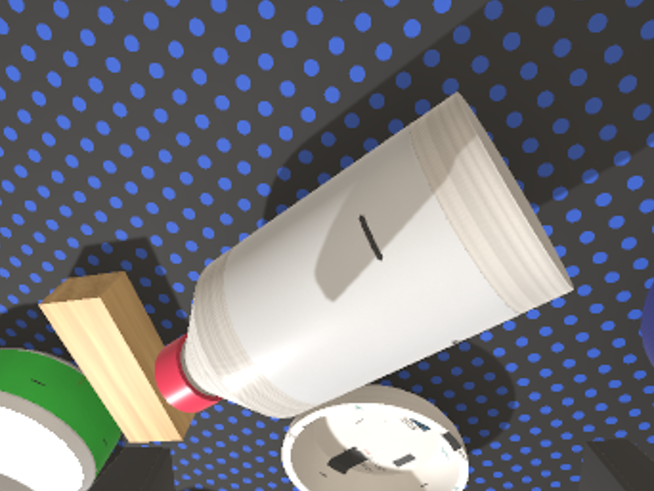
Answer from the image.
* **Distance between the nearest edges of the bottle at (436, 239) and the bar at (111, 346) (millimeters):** 25 mm
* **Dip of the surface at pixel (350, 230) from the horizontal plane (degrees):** 48°
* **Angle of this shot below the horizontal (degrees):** 59°
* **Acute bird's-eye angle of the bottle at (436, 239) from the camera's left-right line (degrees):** 39°
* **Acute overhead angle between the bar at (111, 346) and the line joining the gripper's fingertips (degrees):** 78°
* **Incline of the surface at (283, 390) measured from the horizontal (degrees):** 11°
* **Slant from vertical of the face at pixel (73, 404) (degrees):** 0°
